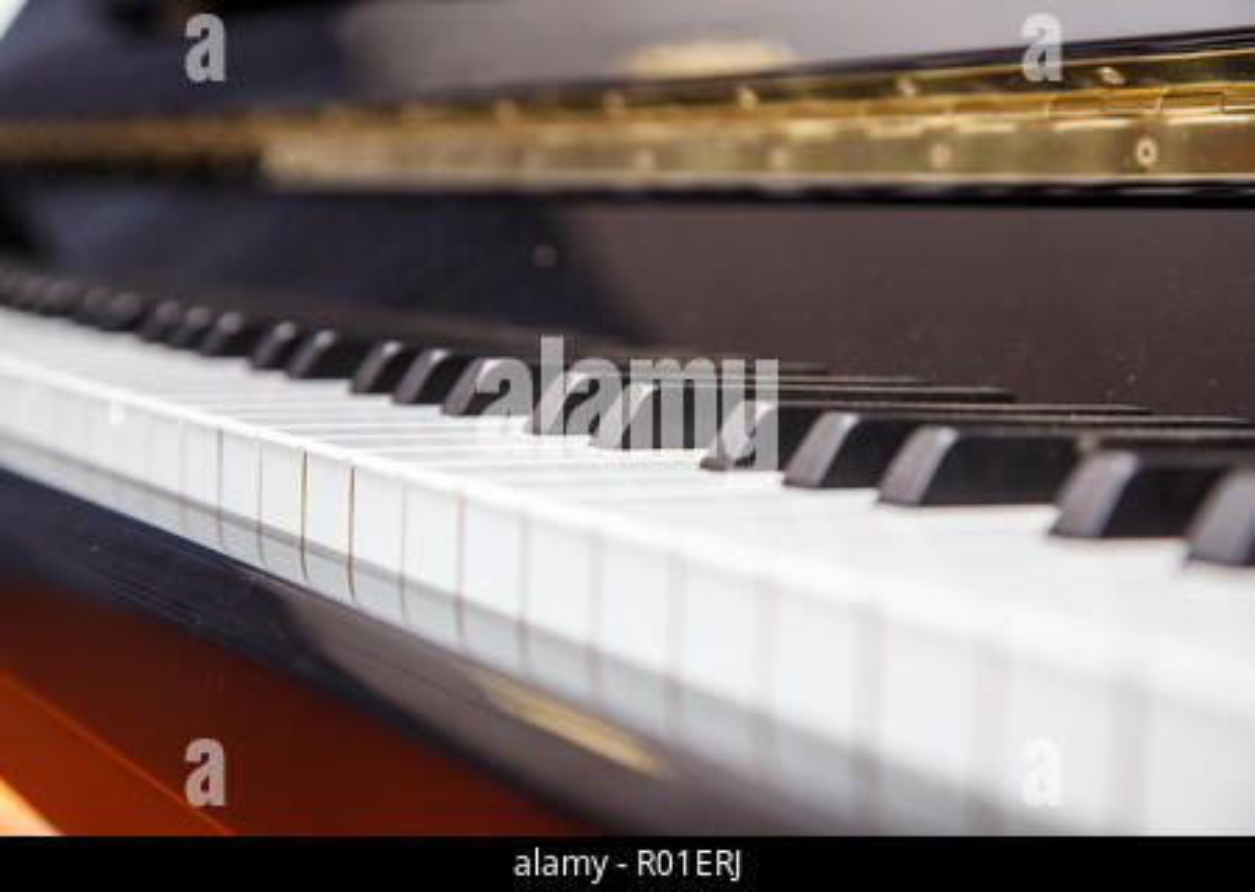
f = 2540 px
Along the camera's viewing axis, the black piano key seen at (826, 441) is forty-two centimetres out.
